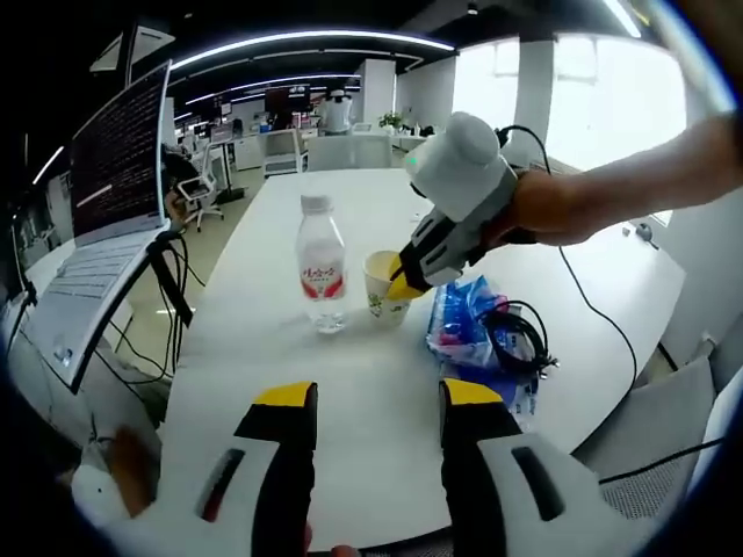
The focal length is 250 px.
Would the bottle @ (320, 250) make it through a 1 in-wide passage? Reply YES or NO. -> NO
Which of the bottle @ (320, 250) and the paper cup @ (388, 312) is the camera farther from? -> the paper cup
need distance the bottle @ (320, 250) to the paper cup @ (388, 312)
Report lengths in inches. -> 4.7 in
